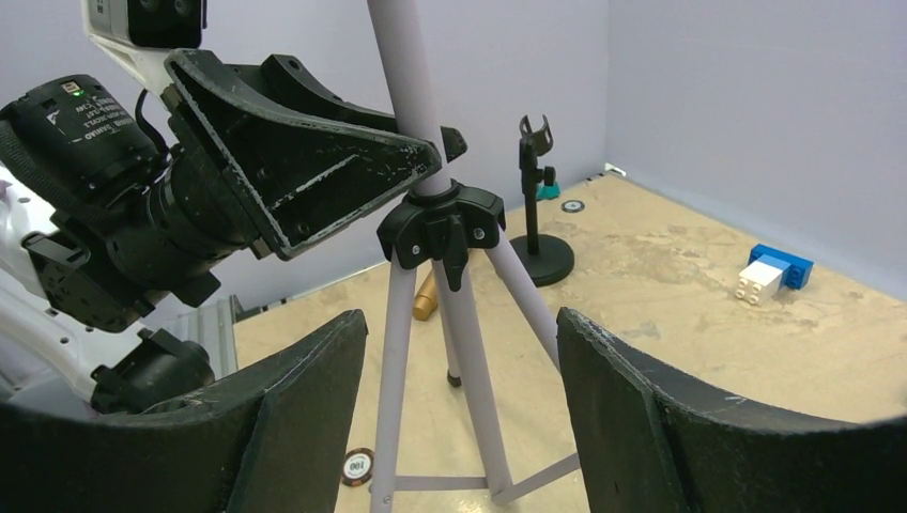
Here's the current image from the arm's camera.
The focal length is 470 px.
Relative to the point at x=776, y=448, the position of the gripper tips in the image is higher.
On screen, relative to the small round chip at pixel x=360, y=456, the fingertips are higher.
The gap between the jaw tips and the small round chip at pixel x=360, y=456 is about 36.6 cm.
